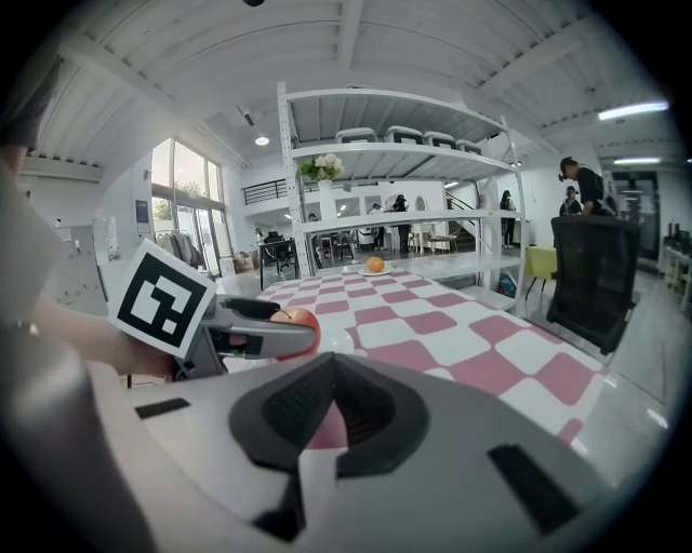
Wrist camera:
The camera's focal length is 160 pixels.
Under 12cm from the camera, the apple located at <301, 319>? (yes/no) No
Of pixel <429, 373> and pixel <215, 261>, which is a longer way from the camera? Pixel <215, 261> is further away.
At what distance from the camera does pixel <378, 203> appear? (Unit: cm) It's roughly 609cm from the lens.
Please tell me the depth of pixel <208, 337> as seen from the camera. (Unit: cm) It's about 10cm away.
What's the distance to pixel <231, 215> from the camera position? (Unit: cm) Pixel <231, 215> sits about 524cm away.
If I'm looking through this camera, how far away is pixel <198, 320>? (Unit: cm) Estimated at 10cm.
